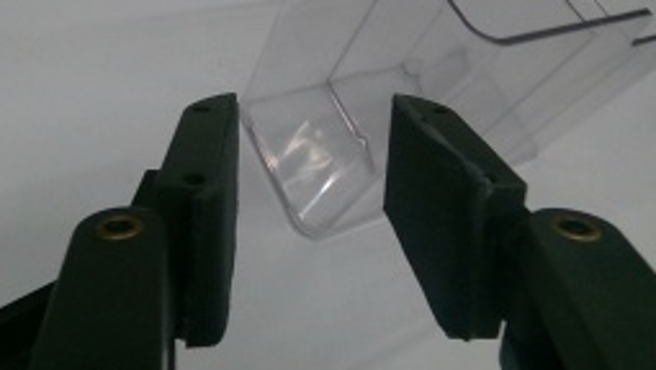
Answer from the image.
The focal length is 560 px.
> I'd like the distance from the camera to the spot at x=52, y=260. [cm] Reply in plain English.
In camera coordinates, the spot at x=52, y=260 has a depth of 15.7 cm.
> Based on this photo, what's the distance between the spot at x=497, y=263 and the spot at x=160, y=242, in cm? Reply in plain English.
distance from the spot at x=497, y=263 to the spot at x=160, y=242 is roughly 4.8 cm
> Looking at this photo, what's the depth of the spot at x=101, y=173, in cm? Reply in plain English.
The spot at x=101, y=173 has a depth from the camera of 17.4 cm.
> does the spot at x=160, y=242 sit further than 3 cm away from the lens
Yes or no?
yes
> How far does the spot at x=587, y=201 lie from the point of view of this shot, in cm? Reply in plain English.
Measured from the camera, the spot at x=587, y=201 is 25.1 cm away.
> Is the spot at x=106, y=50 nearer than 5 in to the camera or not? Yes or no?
no
